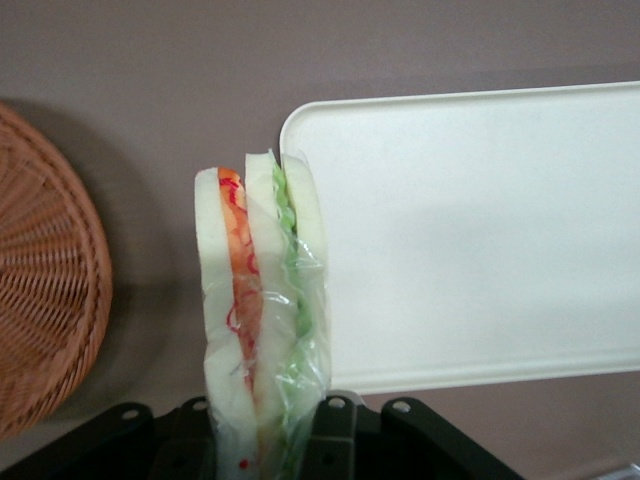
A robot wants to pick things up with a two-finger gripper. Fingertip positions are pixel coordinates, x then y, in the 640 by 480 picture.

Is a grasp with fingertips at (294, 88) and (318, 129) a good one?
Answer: Yes

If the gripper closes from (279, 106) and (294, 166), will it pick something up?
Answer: No

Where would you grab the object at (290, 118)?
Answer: [[303, 91], [322, 122]]

